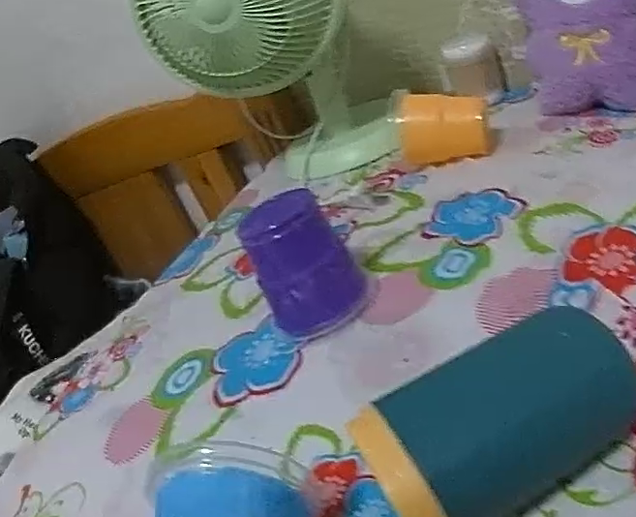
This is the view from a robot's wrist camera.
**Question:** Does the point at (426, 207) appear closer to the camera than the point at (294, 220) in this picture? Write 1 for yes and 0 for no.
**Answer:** 0

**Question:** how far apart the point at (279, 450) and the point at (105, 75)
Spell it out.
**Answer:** thirty-three inches

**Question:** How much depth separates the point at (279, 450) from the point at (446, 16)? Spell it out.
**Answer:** thirteen inches

